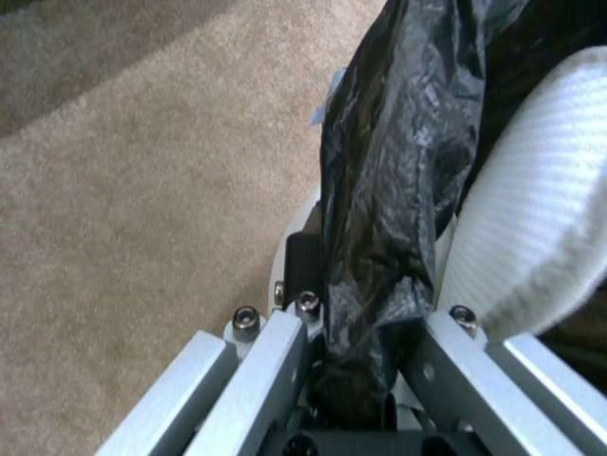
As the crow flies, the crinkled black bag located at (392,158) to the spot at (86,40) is 51cm.
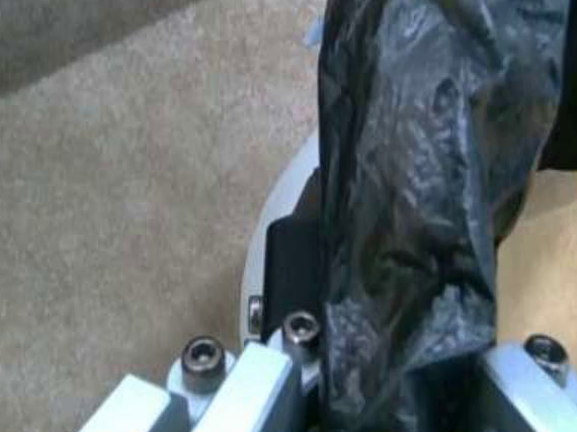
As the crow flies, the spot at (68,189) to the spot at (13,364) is 12cm.
